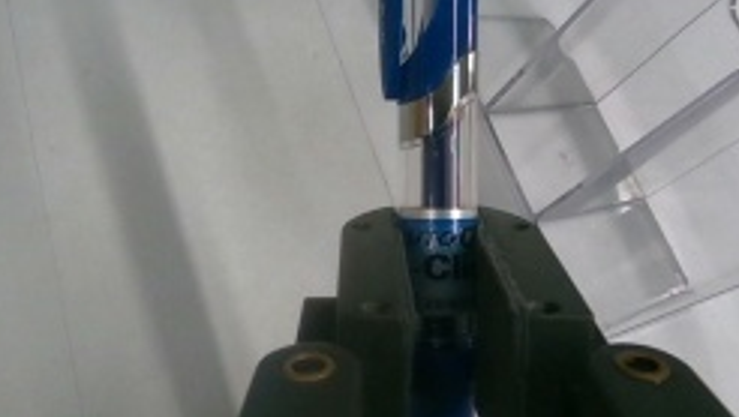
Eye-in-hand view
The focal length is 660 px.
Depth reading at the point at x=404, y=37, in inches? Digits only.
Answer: 3.6
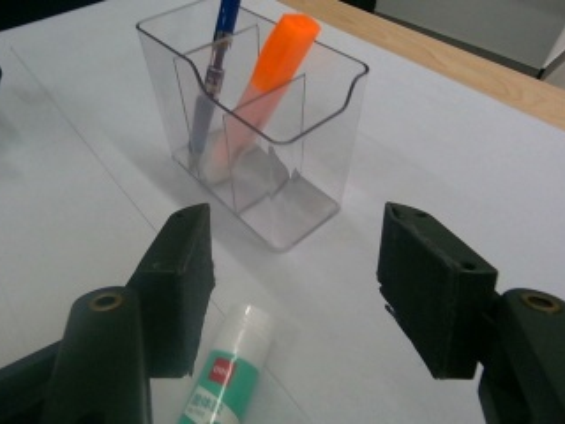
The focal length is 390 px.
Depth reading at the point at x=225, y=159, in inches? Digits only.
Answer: 8.5
